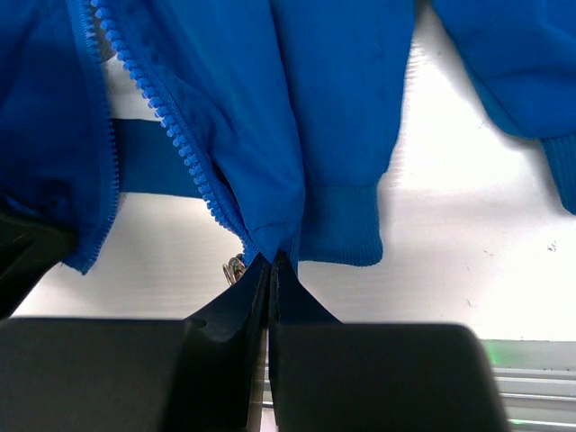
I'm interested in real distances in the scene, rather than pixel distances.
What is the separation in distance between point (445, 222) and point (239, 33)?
0.126 m

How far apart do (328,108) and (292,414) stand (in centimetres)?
13.7

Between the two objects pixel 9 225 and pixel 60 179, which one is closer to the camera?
pixel 9 225

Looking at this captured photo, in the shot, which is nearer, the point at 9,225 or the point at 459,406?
the point at 459,406

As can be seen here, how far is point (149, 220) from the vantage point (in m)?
0.210

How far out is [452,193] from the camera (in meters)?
0.168

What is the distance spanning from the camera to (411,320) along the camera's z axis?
190mm

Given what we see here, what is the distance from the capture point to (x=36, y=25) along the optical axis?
176 mm

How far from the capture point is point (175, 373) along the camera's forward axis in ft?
0.107

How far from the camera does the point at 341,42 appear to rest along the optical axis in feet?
0.456

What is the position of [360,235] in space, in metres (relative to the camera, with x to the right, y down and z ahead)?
(0.035, 0.007, 0.172)

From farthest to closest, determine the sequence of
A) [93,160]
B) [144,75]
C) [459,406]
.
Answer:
[93,160] → [144,75] → [459,406]

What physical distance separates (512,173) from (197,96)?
0.467 ft

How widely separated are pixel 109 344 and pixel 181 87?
4.85 inches

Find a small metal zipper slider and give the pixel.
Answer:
(235, 268)

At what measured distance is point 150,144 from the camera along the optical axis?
0.633 ft

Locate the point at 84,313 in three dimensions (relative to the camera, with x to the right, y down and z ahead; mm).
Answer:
(-142, 64, 242)

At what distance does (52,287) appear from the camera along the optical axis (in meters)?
0.242
